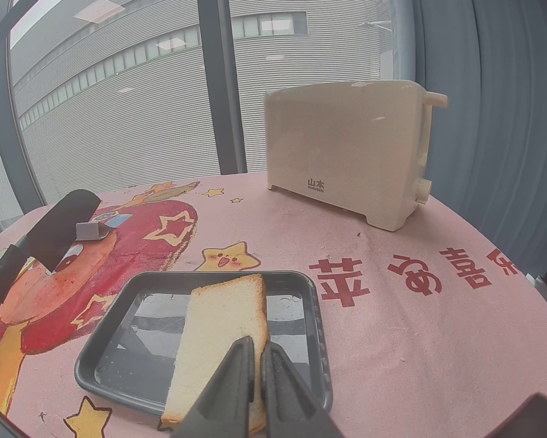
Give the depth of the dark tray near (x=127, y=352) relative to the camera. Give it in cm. 10.0 cm.
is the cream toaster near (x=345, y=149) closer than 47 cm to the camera Yes.
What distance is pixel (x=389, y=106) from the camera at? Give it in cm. 17.7 cm.
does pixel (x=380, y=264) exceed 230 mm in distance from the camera No.
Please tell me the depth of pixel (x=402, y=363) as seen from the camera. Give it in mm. 95 mm.
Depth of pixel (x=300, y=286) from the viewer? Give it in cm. 14.8 cm.
